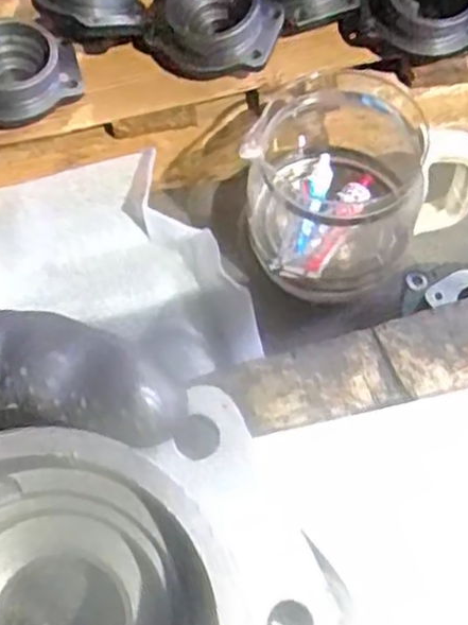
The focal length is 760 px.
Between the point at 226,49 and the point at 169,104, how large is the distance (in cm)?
7.4

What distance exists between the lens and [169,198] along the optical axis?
31.10 inches

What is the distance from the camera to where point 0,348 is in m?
0.18

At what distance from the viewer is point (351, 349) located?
42.2cm

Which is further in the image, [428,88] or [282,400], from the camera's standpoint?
[428,88]

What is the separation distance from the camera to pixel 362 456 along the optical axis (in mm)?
381

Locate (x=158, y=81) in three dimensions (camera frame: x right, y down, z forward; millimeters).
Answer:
(-71, -218, 718)

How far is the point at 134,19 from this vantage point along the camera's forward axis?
0.69 meters

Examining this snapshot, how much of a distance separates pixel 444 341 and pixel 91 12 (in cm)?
45.0

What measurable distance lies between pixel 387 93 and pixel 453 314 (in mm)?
352

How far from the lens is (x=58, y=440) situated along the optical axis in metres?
0.16

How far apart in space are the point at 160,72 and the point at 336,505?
491 millimetres

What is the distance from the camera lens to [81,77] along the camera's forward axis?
68.5 centimetres

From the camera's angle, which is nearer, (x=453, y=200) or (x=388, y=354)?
(x=388, y=354)

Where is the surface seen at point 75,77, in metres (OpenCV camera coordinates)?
(-0.143, -0.212, 0.685)

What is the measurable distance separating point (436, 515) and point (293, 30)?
49.1cm

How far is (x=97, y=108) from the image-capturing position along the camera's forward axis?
2.264 feet

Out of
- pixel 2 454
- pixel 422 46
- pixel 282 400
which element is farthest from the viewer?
pixel 422 46

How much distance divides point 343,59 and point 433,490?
0.48 m

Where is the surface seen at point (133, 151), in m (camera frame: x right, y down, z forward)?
(-0.097, -0.155, 0.730)

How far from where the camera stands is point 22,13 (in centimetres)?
75.8

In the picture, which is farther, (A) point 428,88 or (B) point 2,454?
(A) point 428,88

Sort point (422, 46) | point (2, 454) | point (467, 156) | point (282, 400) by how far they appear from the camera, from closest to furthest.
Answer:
point (2, 454)
point (282, 400)
point (467, 156)
point (422, 46)
